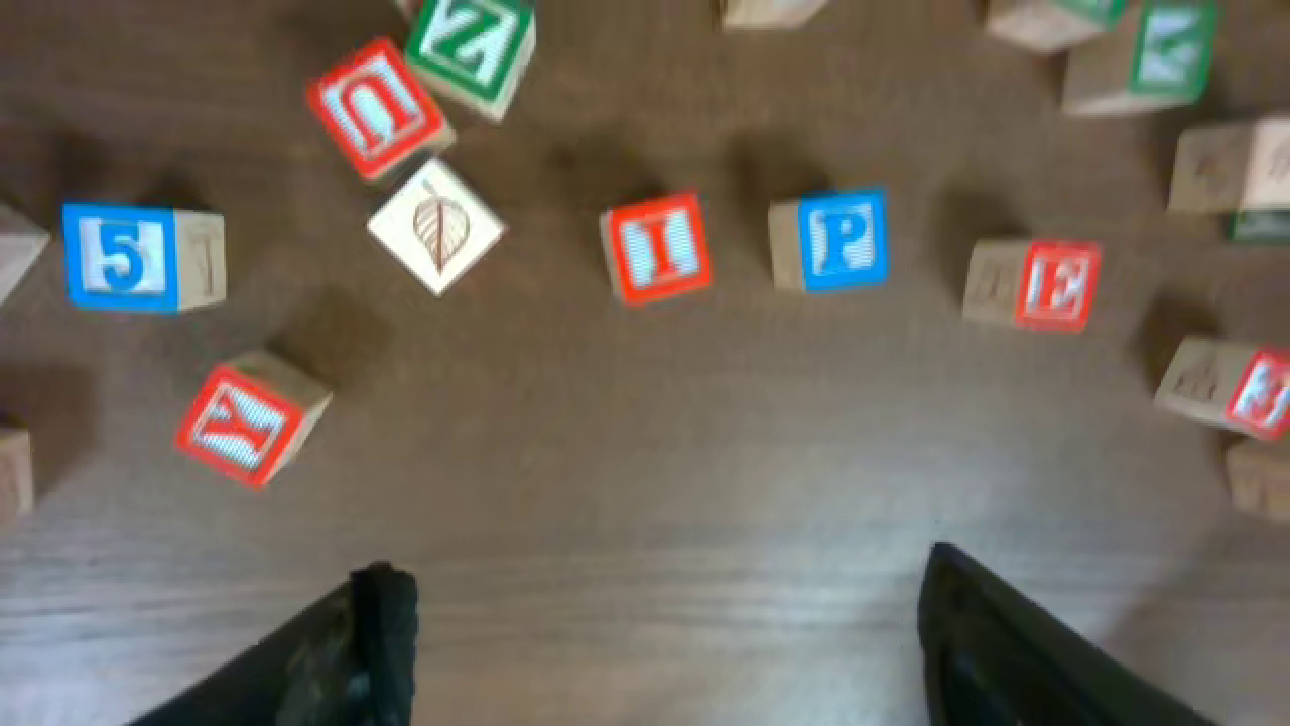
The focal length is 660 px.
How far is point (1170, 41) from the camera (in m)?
0.224
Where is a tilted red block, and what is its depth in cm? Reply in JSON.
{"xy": [252, 420], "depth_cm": 20.5}
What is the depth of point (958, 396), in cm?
27.3
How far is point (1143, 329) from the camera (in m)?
0.280
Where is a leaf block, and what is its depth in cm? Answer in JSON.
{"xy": [436, 228], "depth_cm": 20.2}
